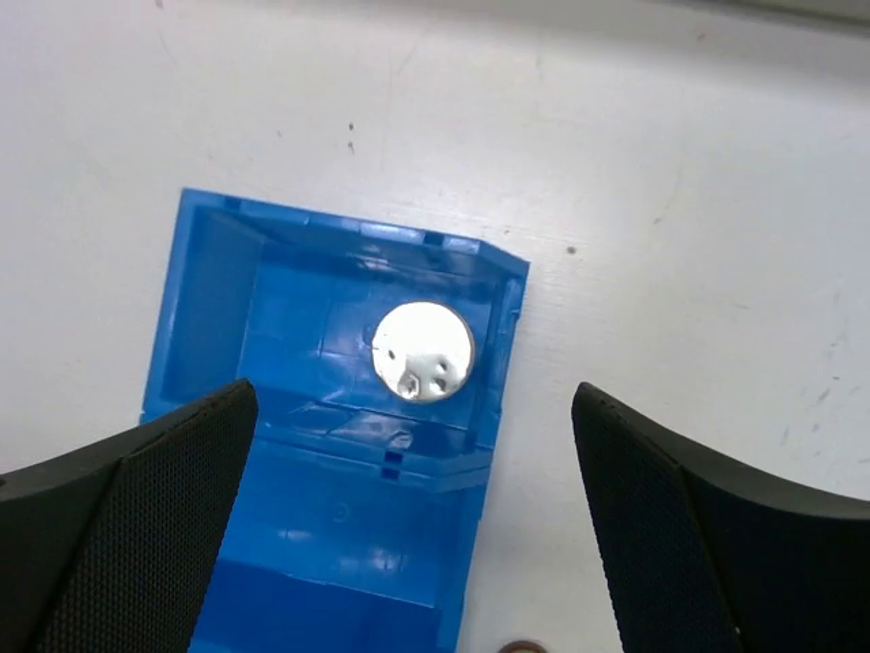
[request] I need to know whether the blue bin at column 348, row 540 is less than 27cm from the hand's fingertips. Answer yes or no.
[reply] No
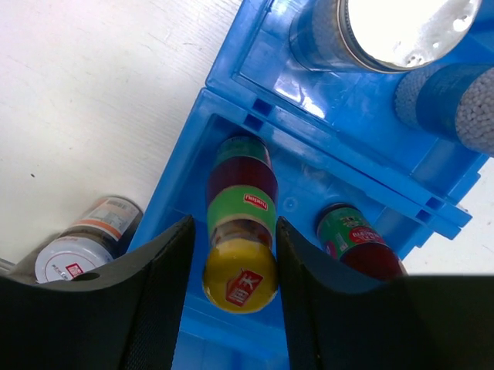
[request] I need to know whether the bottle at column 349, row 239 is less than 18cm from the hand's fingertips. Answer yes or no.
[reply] Yes
